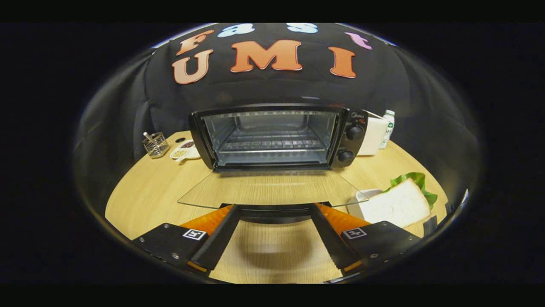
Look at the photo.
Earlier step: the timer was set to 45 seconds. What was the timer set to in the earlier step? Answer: The timer was set to 45 seconds.
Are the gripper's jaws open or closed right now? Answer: Open
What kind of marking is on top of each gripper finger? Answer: A black-and-white square tag
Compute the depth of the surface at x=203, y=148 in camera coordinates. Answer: 11.0 in
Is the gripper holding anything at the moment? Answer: No, there is nothing held between its fingers.
